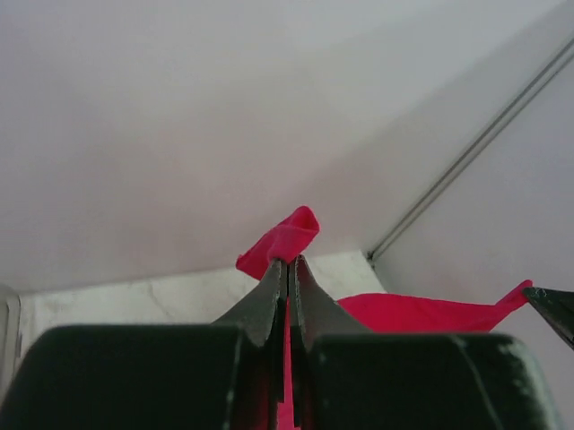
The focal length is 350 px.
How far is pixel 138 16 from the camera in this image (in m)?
0.350

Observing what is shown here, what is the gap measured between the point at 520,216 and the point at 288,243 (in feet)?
2.680

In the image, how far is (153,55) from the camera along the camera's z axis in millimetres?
387

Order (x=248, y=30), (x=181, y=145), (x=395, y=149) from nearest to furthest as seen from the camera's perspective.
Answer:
(x=248, y=30) → (x=181, y=145) → (x=395, y=149)

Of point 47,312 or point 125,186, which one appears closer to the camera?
point 125,186

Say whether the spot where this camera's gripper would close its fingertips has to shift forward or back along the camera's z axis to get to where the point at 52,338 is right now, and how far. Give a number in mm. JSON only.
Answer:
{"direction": "back", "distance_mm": 116}

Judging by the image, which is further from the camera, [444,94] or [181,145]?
[444,94]

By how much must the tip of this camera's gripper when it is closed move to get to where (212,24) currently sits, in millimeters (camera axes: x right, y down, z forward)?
(-87, -232, 237)

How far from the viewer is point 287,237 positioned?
13.8 cm

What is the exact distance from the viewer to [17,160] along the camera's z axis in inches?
16.35

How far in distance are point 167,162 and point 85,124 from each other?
120 mm

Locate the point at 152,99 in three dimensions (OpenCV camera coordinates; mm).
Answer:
(-171, -142, 426)

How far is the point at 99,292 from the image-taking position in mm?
659

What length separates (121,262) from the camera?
2.130 ft

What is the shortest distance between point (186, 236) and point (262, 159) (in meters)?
0.217

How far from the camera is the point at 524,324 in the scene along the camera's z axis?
775 millimetres

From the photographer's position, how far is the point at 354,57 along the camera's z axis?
1.650ft

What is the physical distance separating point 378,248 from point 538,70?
60.3 centimetres

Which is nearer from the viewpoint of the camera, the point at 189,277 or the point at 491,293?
the point at 189,277

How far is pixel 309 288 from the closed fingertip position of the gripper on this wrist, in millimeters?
50

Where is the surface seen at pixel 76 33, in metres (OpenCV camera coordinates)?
(-0.211, -0.179, 0.340)

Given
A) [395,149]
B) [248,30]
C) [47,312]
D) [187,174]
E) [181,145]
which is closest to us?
[248,30]

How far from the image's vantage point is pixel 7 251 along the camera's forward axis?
516mm

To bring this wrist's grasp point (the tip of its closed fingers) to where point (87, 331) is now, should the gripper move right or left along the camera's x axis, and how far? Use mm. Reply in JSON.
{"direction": "left", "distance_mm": 18}

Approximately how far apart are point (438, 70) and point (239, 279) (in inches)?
23.07

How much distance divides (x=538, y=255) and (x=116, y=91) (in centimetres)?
84.5

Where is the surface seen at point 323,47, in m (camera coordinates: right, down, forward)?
(0.042, -0.226, 0.468)
